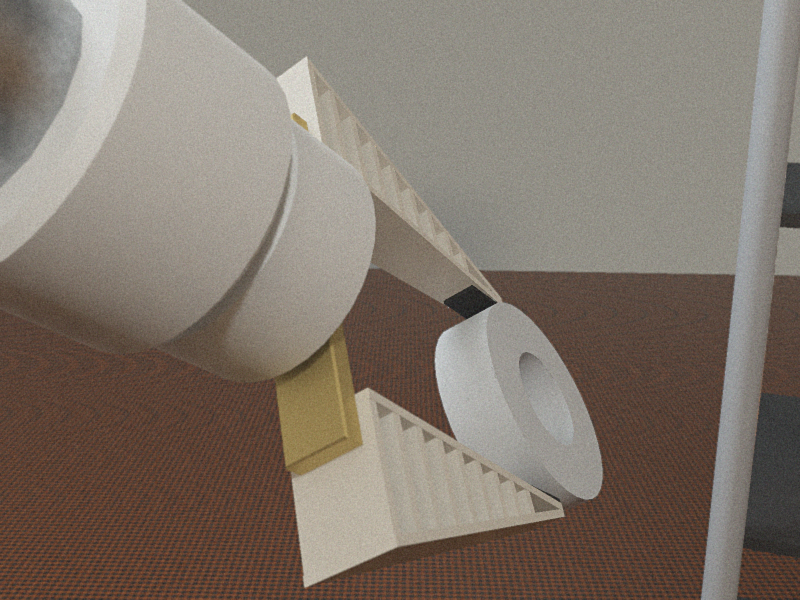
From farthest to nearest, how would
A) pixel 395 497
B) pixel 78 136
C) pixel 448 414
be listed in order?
pixel 448 414
pixel 395 497
pixel 78 136

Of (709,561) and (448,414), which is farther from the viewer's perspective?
(709,561)

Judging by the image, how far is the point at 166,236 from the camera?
0.165 m

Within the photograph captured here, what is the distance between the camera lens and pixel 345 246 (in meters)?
0.200

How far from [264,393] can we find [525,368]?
7.828 feet

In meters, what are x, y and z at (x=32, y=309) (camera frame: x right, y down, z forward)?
(-0.065, 0.002, 0.171)

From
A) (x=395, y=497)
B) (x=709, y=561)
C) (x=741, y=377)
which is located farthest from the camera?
(x=709, y=561)

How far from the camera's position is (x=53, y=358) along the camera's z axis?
9.590 ft

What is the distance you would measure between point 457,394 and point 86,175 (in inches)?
6.12

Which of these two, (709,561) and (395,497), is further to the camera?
(709,561)

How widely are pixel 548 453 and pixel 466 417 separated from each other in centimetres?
2.7

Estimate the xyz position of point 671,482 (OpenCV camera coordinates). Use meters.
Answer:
(0.604, 0.406, 2.148)

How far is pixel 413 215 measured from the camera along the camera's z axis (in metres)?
0.288

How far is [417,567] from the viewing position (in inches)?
70.17

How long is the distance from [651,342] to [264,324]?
310.0 cm

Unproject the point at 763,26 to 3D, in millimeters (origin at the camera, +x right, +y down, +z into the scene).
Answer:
(202, -152, 538)

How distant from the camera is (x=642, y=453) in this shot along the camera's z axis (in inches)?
90.55

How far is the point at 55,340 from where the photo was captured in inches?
121.99

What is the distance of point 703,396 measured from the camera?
2685 mm

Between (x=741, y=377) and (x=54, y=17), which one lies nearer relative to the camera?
(x=54, y=17)

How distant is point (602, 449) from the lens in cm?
231.9

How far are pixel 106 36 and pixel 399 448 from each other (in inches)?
4.04

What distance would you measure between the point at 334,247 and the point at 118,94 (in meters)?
0.059
